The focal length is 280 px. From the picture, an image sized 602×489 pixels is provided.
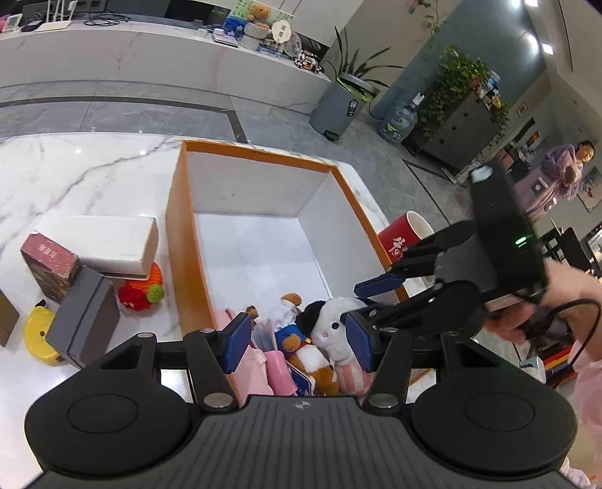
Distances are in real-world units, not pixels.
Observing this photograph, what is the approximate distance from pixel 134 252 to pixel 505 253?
27.3 cm

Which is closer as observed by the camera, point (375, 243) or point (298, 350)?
point (298, 350)

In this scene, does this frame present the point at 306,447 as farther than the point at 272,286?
No

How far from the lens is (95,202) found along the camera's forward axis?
0.28m

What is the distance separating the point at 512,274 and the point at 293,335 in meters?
0.20

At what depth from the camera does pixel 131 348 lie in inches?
2.98

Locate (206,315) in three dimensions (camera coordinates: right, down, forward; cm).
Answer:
(-6.7, 4.5, 18.6)

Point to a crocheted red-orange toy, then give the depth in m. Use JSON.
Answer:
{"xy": [144, 290], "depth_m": 0.229}

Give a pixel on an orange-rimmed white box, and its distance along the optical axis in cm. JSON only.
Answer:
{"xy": [176, 210], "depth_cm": 26.4}

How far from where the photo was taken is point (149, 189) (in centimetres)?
33.6

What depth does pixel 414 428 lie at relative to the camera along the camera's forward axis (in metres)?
0.04

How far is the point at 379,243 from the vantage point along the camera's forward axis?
0.32m

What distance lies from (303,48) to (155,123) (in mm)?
1144

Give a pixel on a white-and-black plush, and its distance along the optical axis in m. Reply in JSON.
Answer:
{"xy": [331, 323], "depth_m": 0.278}

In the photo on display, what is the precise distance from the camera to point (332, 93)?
154.0 centimetres

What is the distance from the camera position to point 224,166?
0.30 m

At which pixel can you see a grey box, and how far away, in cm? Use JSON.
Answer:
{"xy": [84, 315], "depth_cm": 15.4}

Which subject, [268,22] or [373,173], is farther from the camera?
[373,173]

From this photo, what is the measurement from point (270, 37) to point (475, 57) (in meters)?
1.99

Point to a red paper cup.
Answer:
(406, 237)

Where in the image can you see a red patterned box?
(48, 263)

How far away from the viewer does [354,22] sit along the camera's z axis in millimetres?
1408

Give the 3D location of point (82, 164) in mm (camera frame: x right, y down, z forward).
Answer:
(-311, -122, 293)
